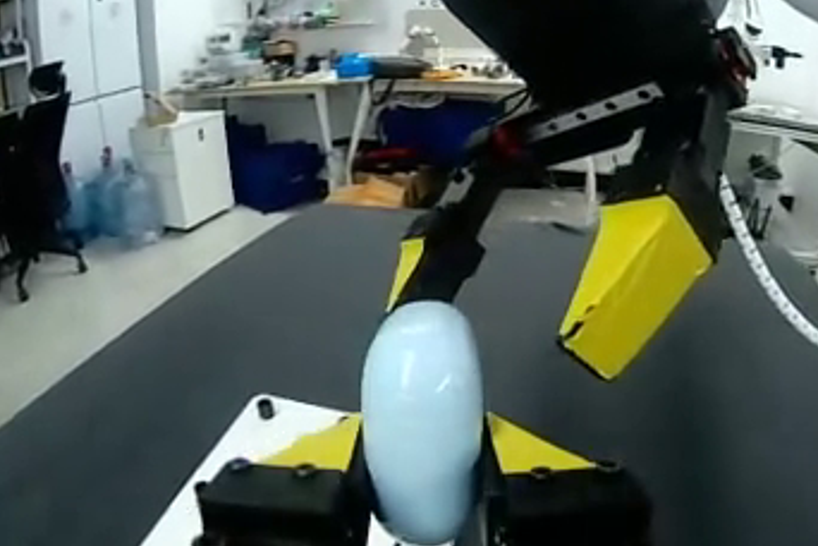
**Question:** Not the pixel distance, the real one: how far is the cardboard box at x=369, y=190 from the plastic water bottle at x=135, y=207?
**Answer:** about 1.295 m

